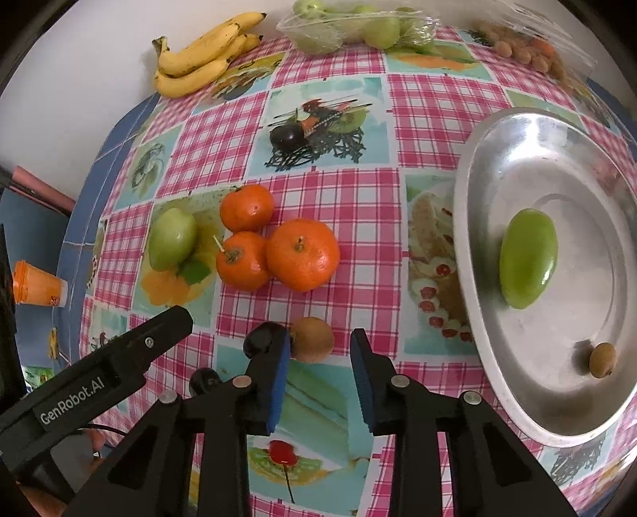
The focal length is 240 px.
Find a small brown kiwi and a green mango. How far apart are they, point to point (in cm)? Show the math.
Small brown kiwi: pixel (313, 336), depth ≈ 11.8 cm
Green mango: pixel (522, 288), depth ≈ 9.2 cm
Difference in the image plane ≈ 10.9 cm
Depth difference = 11.8 - 9.2 = 2.6 cm
Distance = √(difference in the image plane² + depth difference²) = √(10.9² + 2.6²) = 11.2 cm
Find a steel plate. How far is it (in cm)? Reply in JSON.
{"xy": [509, 146], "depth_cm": 11.4}
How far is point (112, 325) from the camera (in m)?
0.20
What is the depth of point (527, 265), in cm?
8.9
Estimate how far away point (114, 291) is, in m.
0.21
